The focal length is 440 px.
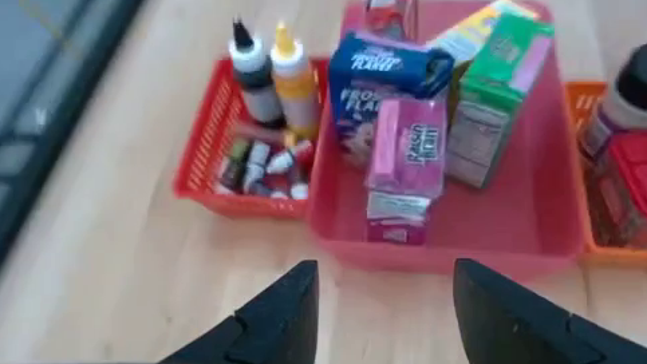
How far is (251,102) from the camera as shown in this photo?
39.0cm

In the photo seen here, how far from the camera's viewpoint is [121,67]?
50.6 centimetres

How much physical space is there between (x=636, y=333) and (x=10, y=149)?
1961 mm

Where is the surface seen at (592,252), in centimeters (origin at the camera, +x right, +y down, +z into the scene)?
(17.9, 4.7, 27.6)

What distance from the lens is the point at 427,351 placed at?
0.31 m

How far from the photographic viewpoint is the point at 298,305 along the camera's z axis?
0.08 m

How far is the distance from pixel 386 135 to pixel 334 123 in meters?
0.11

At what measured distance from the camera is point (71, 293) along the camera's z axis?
368 millimetres

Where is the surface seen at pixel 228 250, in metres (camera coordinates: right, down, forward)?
(-0.080, 0.059, 0.370)

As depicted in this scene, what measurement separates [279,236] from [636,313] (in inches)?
11.04

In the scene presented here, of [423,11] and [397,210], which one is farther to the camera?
[423,11]

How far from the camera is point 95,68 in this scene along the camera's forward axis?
1.623 feet

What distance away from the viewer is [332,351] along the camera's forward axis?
12.46 inches

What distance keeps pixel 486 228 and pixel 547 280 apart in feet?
0.20

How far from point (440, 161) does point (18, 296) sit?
365mm

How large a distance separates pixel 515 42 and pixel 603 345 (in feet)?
0.90

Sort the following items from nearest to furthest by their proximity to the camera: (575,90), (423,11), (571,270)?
(571,270) → (575,90) → (423,11)

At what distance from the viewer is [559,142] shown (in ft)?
1.08

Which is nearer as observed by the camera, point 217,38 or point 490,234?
point 490,234

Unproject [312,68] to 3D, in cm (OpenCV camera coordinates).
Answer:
(-0.8, -9.3, 36.3)

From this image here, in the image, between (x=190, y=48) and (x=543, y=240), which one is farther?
(x=190, y=48)

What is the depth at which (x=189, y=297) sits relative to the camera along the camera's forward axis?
1.157 ft

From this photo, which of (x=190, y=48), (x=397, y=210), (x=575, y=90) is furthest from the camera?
(x=190, y=48)
